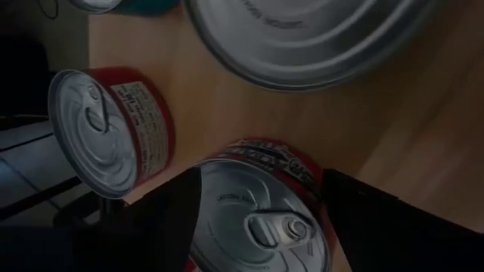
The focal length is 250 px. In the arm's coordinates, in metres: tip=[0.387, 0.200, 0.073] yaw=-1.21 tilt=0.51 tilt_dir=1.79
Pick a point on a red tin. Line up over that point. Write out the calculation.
Red tin: at (260, 219)
Where the gripper would land: (266, 180)
Error right in the picture: about 0.001 m
Error up in the picture: about -0.015 m
Picture right, in the arm's axes = (cos(yaw), sin(yaw)) = (cos(-1.21), sin(-1.21)) = (0.353, -0.936)
Picture up, in the arm's axes = (-sin(yaw), cos(yaw)) = (0.936, 0.353)
Move = error right * picture right + error up * picture up = 0.001 * (0.353, -0.936) + (-0.015) * (0.936, 0.353) = (-0.014, -0.006) m
New position = tip + move = (0.387, 0.200) + (-0.014, -0.006) = (0.373, 0.194) m
Length of the move = sqrt((-0.014)^2 + (-0.006)^2) = 0.015 m
Lined up already (within 0.02 m)? 0.015 < 0.02, so yes
